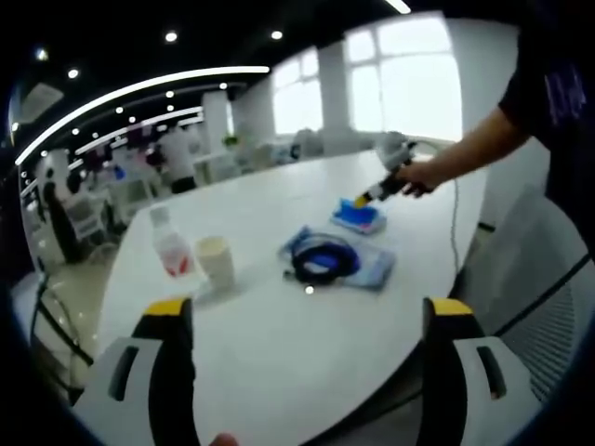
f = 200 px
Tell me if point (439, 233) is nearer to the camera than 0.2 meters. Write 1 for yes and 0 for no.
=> 0
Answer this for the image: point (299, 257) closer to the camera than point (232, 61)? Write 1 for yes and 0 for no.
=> 1
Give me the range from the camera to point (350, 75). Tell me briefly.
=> Depth: 2.468 meters.
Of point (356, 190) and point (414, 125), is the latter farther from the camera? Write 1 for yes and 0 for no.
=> 1
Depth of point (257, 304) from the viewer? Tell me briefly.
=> Estimated at 0.291 meters.
